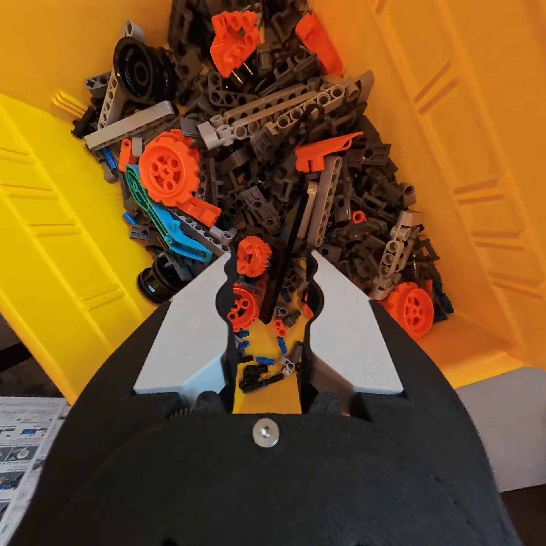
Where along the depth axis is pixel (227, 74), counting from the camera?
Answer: 5.3 inches
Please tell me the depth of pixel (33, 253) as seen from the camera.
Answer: 4.6 inches
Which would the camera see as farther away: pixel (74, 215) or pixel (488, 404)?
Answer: pixel (488, 404)
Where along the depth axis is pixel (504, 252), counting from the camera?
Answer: 4.0 inches
